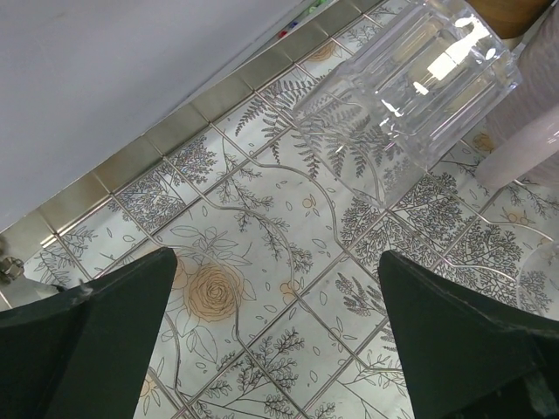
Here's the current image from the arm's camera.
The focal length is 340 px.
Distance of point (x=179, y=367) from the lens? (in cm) 21 cm
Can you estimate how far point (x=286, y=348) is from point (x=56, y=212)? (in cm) 19 cm
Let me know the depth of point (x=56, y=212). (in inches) 10 in
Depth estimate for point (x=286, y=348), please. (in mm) 218 mm
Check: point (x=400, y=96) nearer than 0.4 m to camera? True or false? True
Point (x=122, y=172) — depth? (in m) 0.26 m
